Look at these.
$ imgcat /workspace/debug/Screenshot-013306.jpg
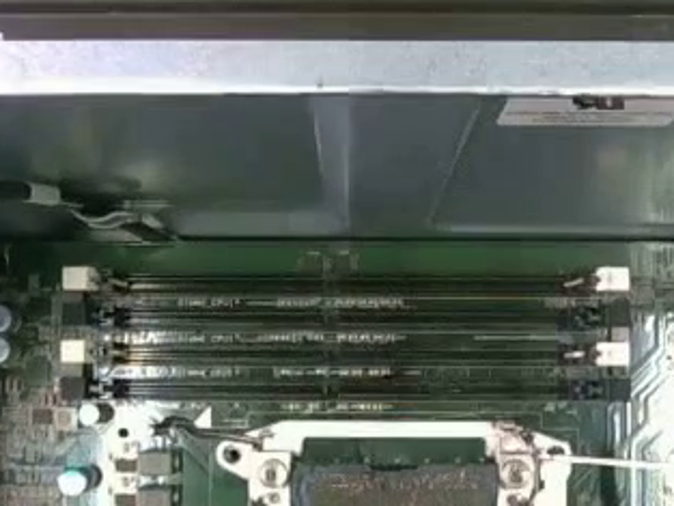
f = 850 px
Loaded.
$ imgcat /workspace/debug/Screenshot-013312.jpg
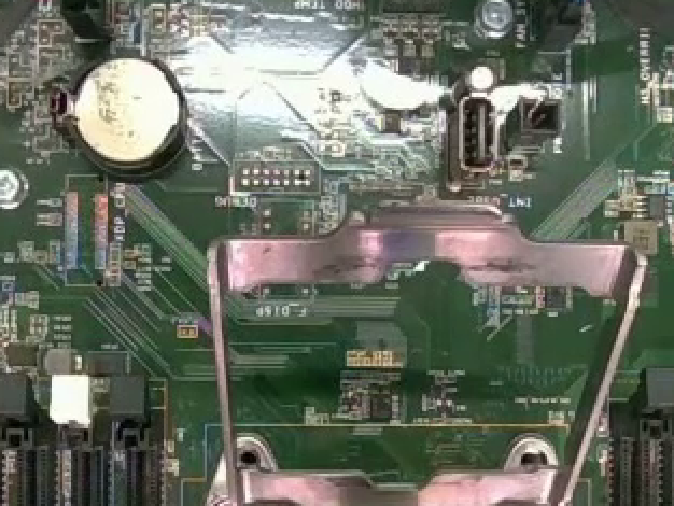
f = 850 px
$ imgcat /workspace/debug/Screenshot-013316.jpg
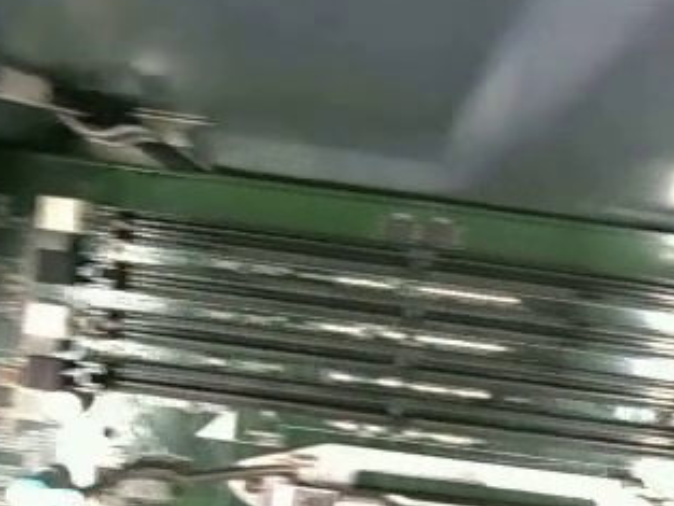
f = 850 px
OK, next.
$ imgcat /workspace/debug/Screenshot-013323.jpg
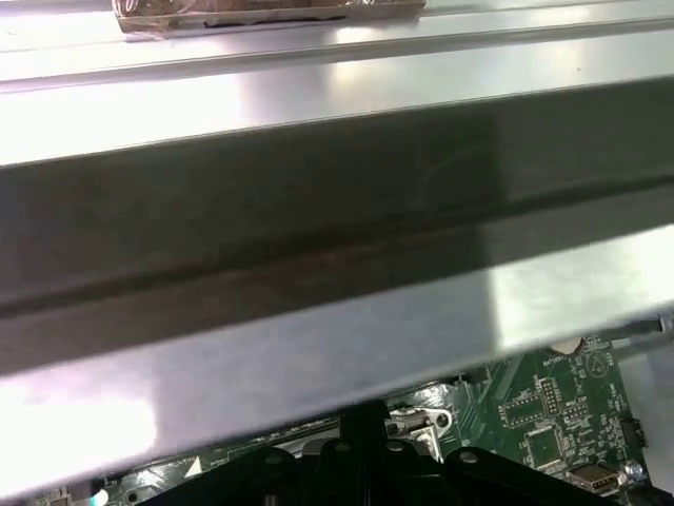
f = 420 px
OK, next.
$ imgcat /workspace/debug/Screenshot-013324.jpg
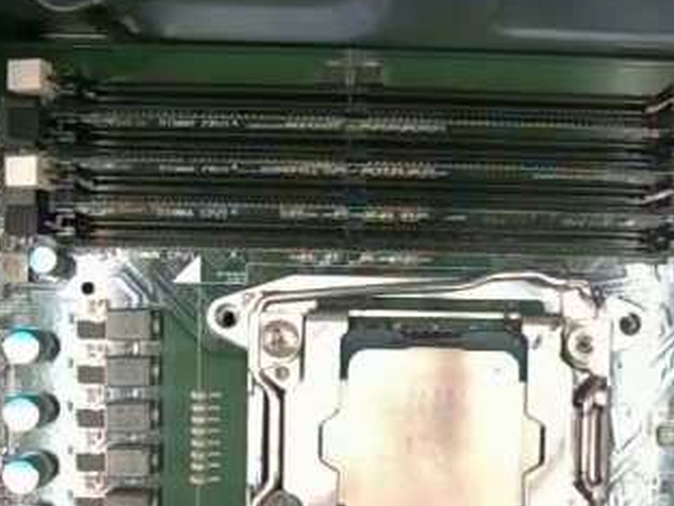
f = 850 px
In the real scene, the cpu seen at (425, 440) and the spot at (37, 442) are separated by four inches, point to point.
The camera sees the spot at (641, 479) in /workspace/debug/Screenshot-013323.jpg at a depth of eight inches.
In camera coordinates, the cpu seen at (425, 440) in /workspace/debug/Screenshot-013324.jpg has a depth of eight inches.
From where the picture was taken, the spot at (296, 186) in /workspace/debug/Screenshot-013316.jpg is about seven inches away.
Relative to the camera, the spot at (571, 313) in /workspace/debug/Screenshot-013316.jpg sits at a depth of seven inches.
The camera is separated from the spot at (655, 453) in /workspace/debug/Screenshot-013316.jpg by seven inches.
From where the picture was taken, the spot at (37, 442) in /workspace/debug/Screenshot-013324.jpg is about eight inches away.
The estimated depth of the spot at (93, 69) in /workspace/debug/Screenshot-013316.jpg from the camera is five inches.
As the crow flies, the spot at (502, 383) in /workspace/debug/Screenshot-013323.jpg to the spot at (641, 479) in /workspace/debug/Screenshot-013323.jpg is three inches.
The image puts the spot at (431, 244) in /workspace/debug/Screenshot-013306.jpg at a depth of ten inches.
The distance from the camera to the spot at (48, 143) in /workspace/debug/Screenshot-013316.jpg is seven inches.
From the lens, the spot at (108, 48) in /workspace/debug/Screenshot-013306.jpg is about four inches away.
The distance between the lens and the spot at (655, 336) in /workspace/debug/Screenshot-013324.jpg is eight inches.
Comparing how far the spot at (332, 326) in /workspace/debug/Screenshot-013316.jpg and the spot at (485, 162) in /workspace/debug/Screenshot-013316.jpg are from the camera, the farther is the spot at (332, 326) in /workspace/debug/Screenshot-013316.jpg.
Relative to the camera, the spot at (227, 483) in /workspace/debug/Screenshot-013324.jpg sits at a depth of eight inches.
